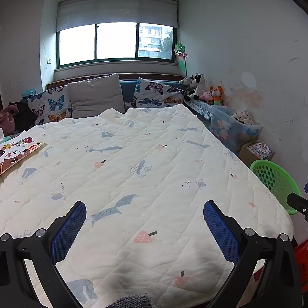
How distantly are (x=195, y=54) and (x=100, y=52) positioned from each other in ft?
4.921

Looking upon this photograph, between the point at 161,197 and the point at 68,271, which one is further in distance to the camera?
the point at 161,197

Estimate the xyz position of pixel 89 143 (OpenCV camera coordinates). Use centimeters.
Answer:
(-19.6, -3.5, 41.2)

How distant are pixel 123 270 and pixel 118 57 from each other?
8.660 feet

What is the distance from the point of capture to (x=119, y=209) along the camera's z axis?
23.7 cm

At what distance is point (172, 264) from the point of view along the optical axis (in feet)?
0.536

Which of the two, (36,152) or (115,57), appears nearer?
(36,152)

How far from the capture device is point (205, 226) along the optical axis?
0.218 m

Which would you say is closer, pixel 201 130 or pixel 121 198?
pixel 121 198

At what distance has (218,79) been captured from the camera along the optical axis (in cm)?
139.7

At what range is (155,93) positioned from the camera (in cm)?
156.1

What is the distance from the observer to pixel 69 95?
1.329m

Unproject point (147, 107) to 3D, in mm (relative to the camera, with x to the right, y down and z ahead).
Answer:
(-72, -514, 1547)

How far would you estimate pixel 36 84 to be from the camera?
4.093 feet

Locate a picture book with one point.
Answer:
(9, 159)

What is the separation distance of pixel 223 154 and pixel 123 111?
136.8 centimetres

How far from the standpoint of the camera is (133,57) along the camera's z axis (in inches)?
81.60

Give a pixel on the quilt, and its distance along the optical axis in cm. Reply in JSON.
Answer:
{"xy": [144, 166], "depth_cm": 34.0}

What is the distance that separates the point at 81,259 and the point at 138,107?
61.14 inches
